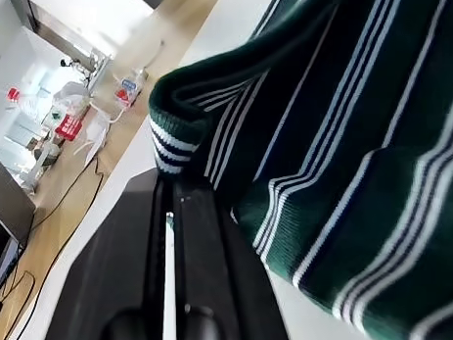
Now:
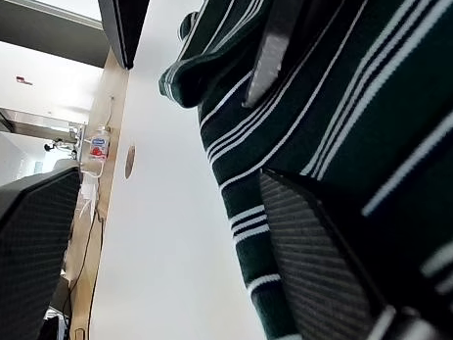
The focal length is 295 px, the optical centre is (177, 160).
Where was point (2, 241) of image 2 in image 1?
on the gripper
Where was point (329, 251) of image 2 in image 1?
on the gripper
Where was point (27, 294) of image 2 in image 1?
on the gripper
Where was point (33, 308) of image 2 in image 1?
on the gripper
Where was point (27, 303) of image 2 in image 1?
on the gripper
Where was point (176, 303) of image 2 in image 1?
out of view
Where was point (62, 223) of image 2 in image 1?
on the gripper
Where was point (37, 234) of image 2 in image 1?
on the gripper
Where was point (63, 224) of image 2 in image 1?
on the gripper
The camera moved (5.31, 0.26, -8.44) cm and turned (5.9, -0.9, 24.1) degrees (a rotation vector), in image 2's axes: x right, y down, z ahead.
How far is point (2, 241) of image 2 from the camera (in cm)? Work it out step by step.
Match in image 1: it moves with the camera, so can't triangulate
Depth by eye ≈ 6.0 cm
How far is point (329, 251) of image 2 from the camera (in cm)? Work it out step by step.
Match in image 1: it moves with the camera, so can't triangulate
Depth by eye ≈ 6.5 cm
